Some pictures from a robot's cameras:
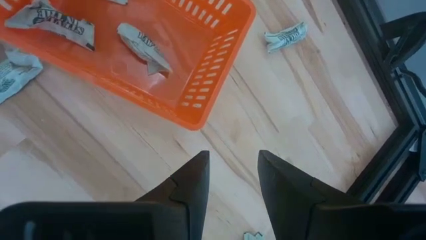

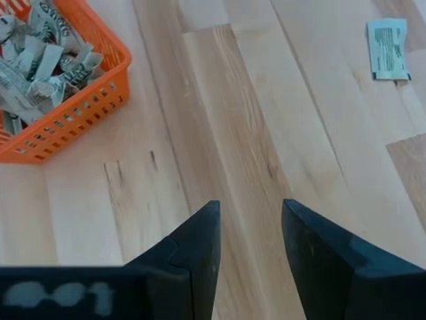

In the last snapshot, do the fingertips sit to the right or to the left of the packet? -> left
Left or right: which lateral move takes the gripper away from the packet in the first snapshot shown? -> right
